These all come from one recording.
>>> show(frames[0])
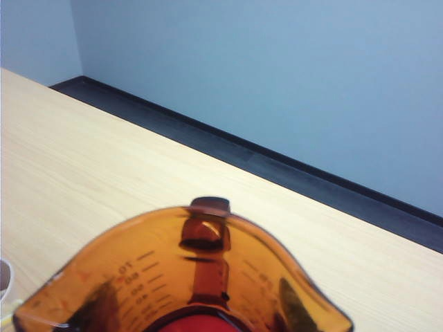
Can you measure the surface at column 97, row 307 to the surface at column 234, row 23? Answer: Approximately 1.7 meters
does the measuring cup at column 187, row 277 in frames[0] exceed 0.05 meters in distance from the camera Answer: Yes
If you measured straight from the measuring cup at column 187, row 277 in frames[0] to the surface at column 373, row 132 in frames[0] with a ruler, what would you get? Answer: Approximately 1.7 meters
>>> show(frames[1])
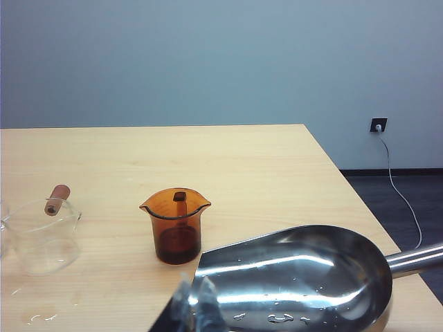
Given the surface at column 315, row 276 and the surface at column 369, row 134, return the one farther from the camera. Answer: The surface at column 369, row 134
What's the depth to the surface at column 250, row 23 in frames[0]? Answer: Approximately 1.5 meters
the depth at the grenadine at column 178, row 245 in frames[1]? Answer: Approximately 0.3 meters
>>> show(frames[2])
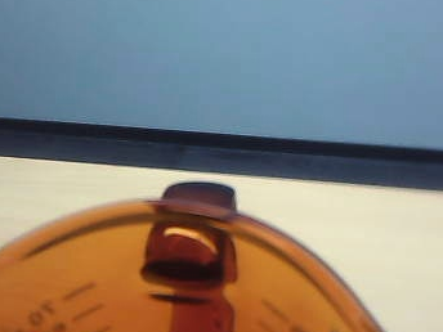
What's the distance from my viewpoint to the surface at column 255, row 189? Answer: Approximately 0.6 meters
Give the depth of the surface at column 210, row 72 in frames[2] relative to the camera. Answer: Approximately 1.8 meters
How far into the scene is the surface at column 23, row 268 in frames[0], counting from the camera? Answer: Approximately 0.4 meters
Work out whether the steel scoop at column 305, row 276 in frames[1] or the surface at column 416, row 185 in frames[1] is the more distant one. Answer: The surface at column 416, row 185 in frames[1]
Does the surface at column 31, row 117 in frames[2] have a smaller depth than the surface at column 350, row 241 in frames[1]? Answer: No
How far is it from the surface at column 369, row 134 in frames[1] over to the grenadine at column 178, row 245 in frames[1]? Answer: Approximately 2.0 meters
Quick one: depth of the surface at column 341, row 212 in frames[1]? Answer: Approximately 0.4 meters
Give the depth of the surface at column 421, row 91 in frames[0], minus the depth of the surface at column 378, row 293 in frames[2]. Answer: 0.9 meters
